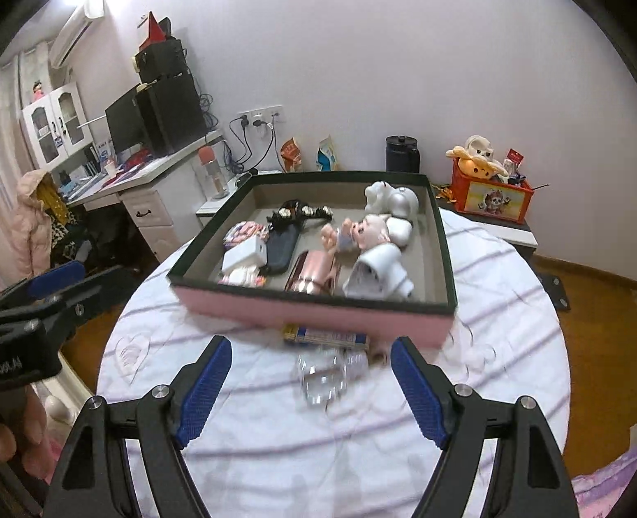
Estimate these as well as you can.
(1) Of point (392,398) and point (409,208), which one is farther from the camera?
Solution: That's point (409,208).
(2) What's the distance from my viewpoint to point (148,291)?
Solution: Somewhere near 299 mm.
(3) dist point (446,333) to point (409,208)?
Solution: roughly 172 mm
(4) Tell me if point (327,183) is beyond 800 mm from the camera.
Solution: no
(5) Of point (396,230) and point (405,375), which one is farther from the camera?
Solution: Point (396,230) is the more distant one.
(6) how far away is point (396,230) from point (405,375)
Solution: Somewhere around 220 mm.
(7) Depth reading at point (446,333)?
Solution: Estimated at 184 mm.
(8) If I drew a straight line from point (392,398) to point (148,291), how long would it be?
Solution: Best guess: 332 mm.
